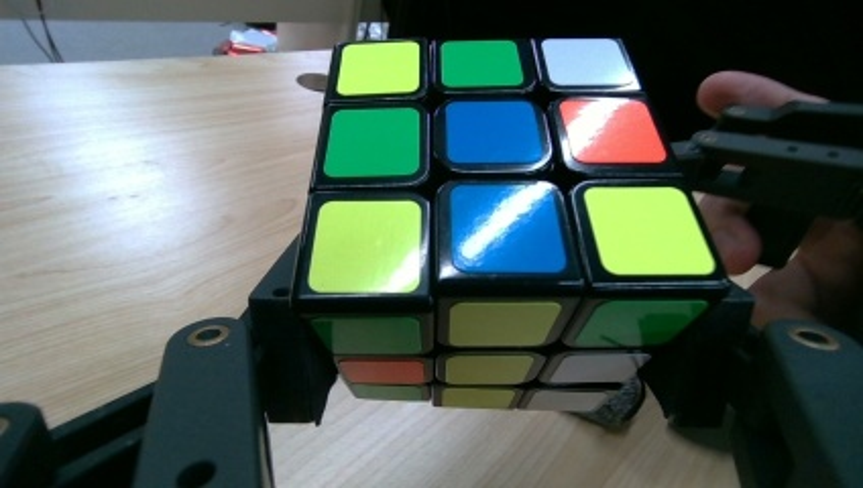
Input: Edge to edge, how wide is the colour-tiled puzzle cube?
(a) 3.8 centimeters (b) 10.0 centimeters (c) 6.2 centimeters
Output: (c)
